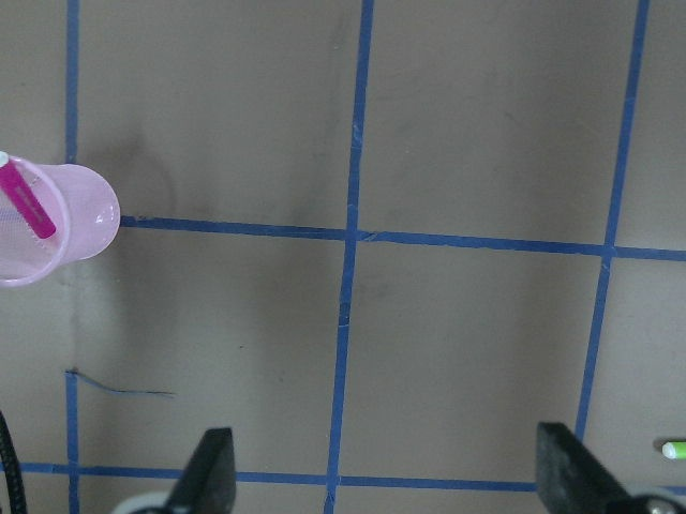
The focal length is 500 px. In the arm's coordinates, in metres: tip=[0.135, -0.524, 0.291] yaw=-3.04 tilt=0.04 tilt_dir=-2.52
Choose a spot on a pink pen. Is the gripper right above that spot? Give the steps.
Pink pen: pixel (25, 202)
Going straight down, the gripper lands at: (347, 291)
Offset right in the image ~ -0.232 m
Offset up in the image ~ 0.084 m
Image right, in the arm's axes = (cos(yaw), sin(yaw)) = (cos(-3.04), sin(-3.04)) = (-0.995, -0.101)
Image up, in the arm's axes = (-sin(yaw), cos(yaw)) = (0.101, -0.995)
Move = offset right * image right + offset up * image up = -0.232 * (-0.995, -0.101) + 0.084 * (0.101, -0.995) = (0.239, -0.060) m
New position = tip + move = (0.135, -0.524) + (0.239, -0.060) = (0.374, -0.584) m
Length of the move = sqrt(0.239**2 + (-0.060)**2) = 0.246 m
Lined up (within 0.02 m)? 0.246 >= 0.02, so no
